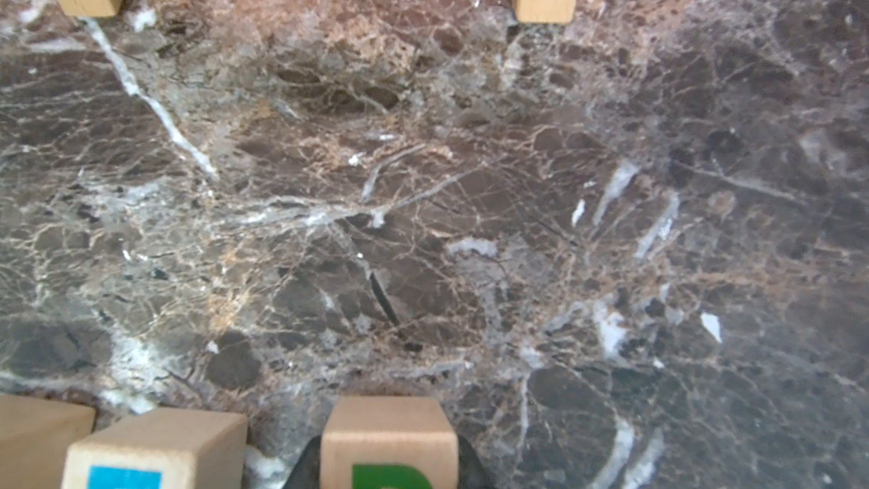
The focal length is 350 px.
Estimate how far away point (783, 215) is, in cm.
11.2
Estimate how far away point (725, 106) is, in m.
0.118
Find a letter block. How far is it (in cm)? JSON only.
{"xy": [388, 441], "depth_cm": 7.5}
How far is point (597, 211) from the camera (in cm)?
11.4
